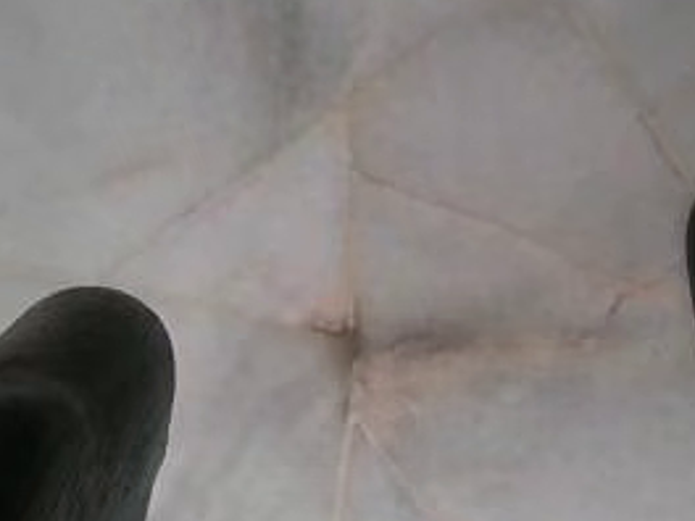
From the camera's viewpoint, the closer of pixel (685,82) and pixel (132,227) is pixel (685,82).
The photo places pixel (490,185) at a depth of 60.2 cm.
The distance from pixel (554,201) to pixel (446,419) is 14.2 cm.
Seen from the camera, pixel (27,261) lies at a depth of 68.4 cm.
Pixel (512,198) and pixel (132,227) sit about 23.4 cm from each other.
The vector from pixel (490,185) to pixel (685,82) has a length of 12.2 cm.
The depth of pixel (512,198) is 59.9 cm.
Relative to the camera, pixel (446,419) sits at a depth of 61.6 cm.
